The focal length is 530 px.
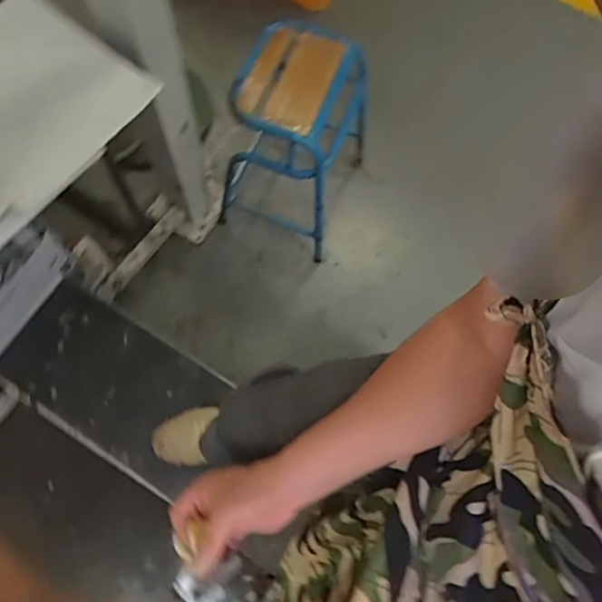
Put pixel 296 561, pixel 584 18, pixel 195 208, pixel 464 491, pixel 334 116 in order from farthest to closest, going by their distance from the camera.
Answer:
pixel 584 18
pixel 195 208
pixel 334 116
pixel 296 561
pixel 464 491

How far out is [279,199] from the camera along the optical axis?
150.9cm

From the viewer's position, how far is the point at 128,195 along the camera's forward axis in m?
1.541

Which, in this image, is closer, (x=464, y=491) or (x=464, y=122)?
(x=464, y=491)

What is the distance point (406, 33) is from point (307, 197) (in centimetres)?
65.7

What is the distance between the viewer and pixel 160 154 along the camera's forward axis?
4.109 ft

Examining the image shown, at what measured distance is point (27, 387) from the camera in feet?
3.556

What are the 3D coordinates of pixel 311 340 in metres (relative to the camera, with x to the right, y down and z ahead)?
(0.031, 0.116, 1.566)

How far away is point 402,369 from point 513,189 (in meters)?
1.507

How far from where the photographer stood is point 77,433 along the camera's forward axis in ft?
3.522

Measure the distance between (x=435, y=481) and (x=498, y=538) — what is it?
0.235ft

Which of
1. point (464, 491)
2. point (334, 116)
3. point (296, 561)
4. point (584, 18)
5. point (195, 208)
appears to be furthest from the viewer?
point (584, 18)

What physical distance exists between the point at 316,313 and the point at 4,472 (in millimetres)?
875

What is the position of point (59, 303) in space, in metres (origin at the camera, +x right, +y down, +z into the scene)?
(-0.524, 0.005, 1.156)

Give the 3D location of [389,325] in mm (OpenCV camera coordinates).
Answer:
(278, 76, 1675)

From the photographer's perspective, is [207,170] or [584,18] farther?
[584,18]

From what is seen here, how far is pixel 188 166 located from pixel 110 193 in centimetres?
32.3

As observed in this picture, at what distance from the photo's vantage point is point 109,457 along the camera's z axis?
1.069m

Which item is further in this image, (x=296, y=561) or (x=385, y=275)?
(x=385, y=275)

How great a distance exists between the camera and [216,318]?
143.1 cm

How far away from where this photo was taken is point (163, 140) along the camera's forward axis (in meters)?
1.219

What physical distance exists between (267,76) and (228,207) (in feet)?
1.313

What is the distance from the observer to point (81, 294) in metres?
1.187
